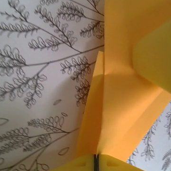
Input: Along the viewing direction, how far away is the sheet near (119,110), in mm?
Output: 103 mm
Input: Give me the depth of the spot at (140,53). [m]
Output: 0.095 m
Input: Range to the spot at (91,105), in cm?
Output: 10.0 cm
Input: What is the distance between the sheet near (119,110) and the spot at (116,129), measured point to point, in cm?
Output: 1.1 cm
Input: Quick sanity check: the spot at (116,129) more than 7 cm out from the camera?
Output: yes
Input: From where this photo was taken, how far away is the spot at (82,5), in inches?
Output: 4.4 in
